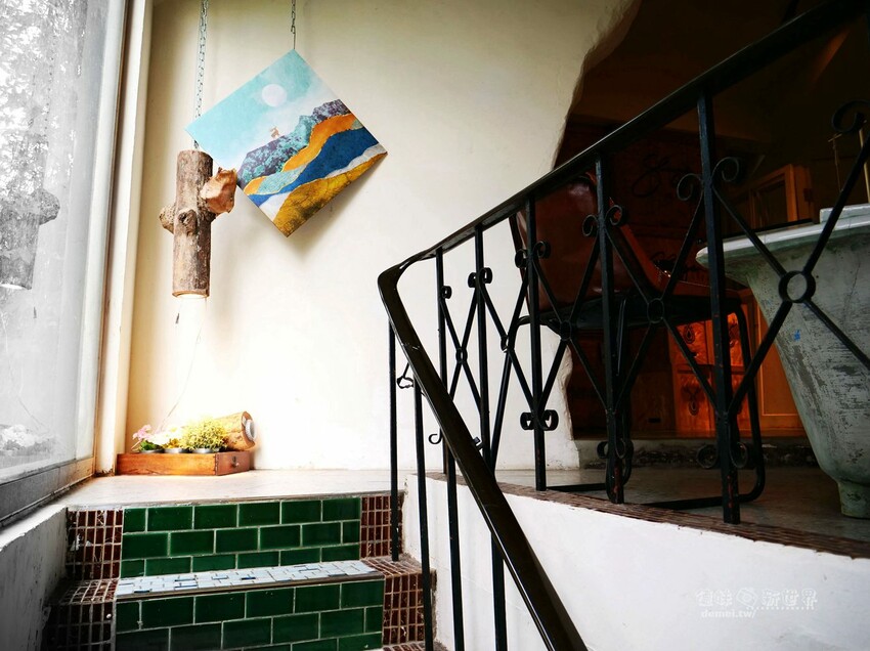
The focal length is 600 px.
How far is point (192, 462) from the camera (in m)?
2.26
